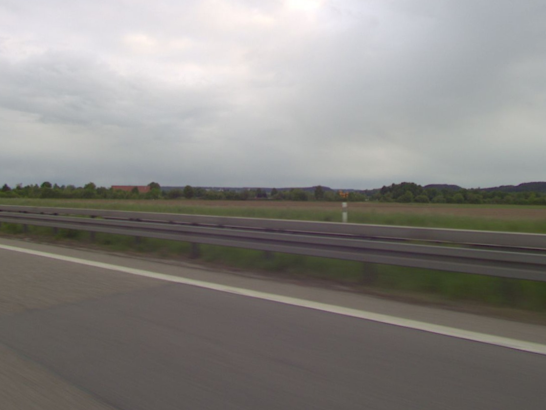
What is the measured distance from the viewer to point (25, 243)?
41.9 ft

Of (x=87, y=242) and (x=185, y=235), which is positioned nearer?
(x=185, y=235)

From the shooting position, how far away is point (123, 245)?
11399 millimetres

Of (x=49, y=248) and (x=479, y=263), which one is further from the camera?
(x=49, y=248)

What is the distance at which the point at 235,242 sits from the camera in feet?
29.1

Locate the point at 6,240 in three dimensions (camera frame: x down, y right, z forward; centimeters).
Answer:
(97, -756, 1360)

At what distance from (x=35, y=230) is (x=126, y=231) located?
5.94m

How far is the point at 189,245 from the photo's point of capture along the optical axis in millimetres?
10897

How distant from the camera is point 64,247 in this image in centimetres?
1204

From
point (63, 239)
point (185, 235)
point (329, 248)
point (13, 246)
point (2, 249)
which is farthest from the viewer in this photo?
point (63, 239)

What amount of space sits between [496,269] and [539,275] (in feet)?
1.52

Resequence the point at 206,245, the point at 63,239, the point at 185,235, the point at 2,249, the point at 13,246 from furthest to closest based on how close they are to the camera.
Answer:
the point at 63,239 → the point at 13,246 → the point at 2,249 → the point at 206,245 → the point at 185,235

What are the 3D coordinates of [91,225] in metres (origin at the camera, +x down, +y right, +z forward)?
(0.49, -4.51, 12.01)

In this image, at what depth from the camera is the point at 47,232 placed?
14.5 metres

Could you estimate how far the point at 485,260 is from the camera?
20.7 ft

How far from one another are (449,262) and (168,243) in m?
6.70

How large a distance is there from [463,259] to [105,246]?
823 centimetres

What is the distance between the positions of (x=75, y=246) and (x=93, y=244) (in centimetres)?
45

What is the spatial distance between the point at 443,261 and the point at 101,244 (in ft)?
27.7

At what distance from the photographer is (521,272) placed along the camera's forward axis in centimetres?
593

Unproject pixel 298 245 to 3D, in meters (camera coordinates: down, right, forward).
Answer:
(0.63, 0.41, 7.95)

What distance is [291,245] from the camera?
8099mm

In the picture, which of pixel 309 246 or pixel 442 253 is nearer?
pixel 442 253
